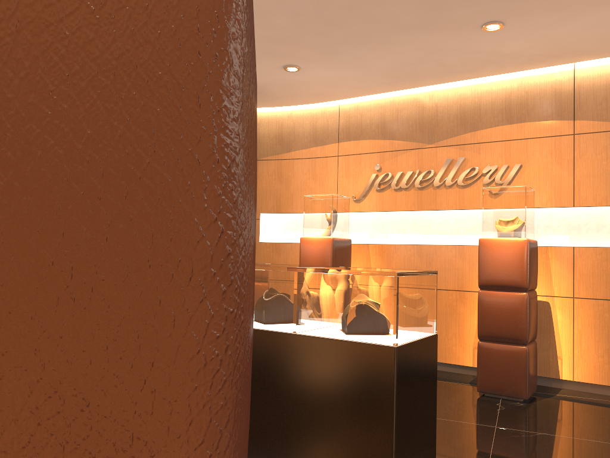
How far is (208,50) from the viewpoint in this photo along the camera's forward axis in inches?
10.6

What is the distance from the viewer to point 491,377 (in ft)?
16.2

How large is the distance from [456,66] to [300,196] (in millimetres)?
2648

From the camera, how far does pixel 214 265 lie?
0.27m

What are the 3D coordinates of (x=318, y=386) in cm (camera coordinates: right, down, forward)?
(8, 86, 288)

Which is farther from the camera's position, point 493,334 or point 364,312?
point 493,334

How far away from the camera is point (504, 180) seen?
573 cm

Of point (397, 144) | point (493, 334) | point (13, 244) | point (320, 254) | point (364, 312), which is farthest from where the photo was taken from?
point (397, 144)

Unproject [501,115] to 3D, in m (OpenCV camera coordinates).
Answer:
(2.17, -1.24, 5.82)

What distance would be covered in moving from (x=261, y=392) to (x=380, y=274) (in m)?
1.03

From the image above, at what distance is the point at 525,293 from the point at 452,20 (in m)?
2.50

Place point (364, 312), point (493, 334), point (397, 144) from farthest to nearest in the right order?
point (397, 144), point (493, 334), point (364, 312)

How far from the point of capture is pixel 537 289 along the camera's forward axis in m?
5.53

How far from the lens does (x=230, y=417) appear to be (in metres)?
0.27

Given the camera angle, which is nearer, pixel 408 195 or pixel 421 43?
pixel 421 43

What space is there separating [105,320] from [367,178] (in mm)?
6546

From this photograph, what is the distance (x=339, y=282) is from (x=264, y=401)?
0.86 m

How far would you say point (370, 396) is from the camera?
2703 mm

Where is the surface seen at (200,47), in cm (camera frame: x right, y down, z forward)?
(-5, -9, 27)

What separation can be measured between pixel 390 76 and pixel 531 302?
2.84 m

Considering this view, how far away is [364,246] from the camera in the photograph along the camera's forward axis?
6669 mm

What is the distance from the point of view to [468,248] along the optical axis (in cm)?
594

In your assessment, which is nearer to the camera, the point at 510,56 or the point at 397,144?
the point at 510,56
